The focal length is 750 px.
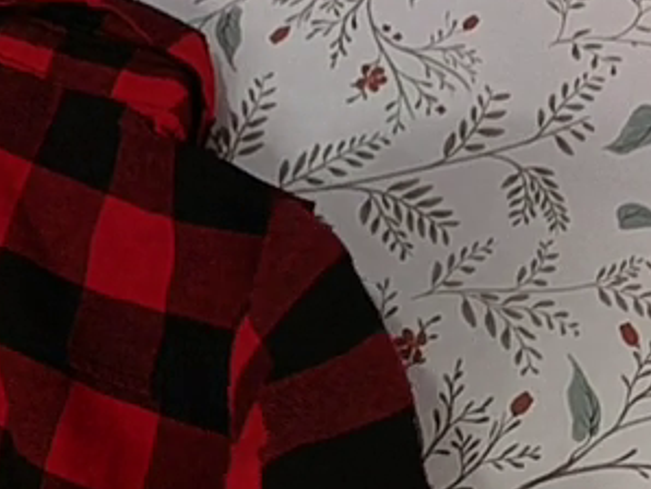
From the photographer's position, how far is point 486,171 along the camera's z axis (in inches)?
11.57

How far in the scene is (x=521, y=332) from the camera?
27.5 cm

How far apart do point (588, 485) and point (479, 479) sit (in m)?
0.042

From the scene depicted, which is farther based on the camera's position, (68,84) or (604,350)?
(68,84)

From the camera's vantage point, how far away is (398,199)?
0.296 m

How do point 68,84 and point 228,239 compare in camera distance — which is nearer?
point 228,239

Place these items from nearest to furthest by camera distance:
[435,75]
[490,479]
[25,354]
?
[490,479]
[25,354]
[435,75]

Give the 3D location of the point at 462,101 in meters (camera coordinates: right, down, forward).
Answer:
(0.056, -0.060, 0.303)

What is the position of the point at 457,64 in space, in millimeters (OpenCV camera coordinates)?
(55, -77, 308)

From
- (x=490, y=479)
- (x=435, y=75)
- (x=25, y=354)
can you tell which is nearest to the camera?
(x=490, y=479)

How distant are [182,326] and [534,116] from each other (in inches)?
6.50

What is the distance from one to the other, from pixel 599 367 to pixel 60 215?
0.736ft

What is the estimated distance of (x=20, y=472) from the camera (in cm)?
28.0

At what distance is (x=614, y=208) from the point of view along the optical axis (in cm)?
28.2

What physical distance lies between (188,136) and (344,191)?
0.067 metres

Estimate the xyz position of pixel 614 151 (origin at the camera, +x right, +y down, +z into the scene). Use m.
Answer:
(0.118, -0.038, 0.288)

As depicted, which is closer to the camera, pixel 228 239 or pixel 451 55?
pixel 228 239

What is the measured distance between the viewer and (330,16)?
0.322 metres

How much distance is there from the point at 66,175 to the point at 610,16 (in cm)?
24.6

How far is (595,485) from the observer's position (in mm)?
257

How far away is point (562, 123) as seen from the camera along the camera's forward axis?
0.967 feet

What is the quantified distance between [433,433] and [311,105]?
143 millimetres

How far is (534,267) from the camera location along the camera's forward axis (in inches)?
11.07
